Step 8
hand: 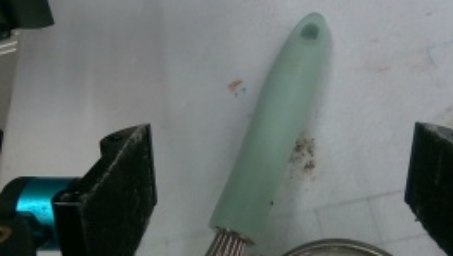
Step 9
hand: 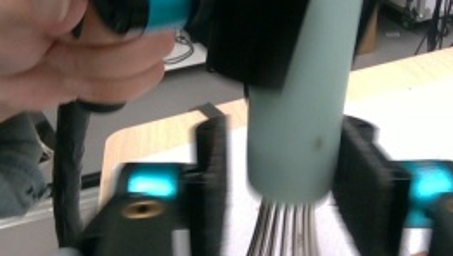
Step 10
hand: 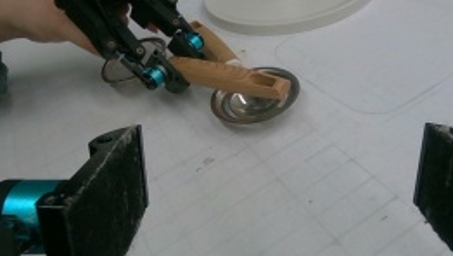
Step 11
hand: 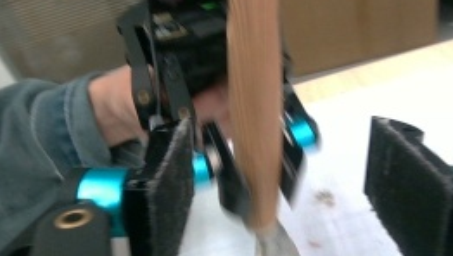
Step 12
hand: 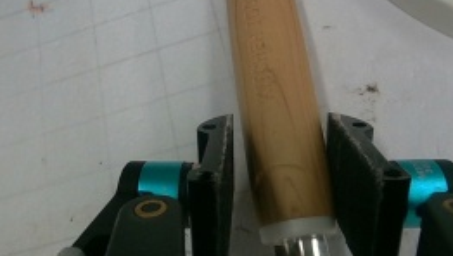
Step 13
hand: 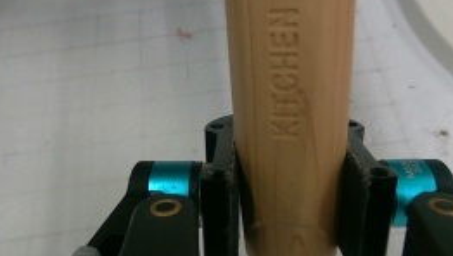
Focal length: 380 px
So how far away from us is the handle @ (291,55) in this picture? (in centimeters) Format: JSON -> {"answer_cm": 6.8}
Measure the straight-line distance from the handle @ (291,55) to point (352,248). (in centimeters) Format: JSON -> {"answer_cm": 4.0}
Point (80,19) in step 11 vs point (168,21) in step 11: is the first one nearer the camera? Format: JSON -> {"answer": false}
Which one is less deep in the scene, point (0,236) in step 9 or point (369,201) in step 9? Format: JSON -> {"answer": "point (369,201) in step 9"}
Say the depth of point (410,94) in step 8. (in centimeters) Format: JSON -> {"answer_cm": 18.3}
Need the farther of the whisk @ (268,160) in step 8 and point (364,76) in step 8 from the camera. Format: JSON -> {"answer": "point (364,76) in step 8"}
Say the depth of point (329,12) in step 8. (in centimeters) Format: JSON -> {"answer_cm": 21.7}
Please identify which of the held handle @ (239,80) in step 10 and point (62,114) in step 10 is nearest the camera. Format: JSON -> {"answer": "held handle @ (239,80) in step 10"}
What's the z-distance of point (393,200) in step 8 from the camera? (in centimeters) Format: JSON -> {"answer_cm": 16.2}
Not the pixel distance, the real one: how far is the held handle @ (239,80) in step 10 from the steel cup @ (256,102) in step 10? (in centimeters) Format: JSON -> {"answer_cm": 2.3}
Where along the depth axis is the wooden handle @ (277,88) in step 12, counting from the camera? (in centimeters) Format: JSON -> {"answer_cm": 9.8}
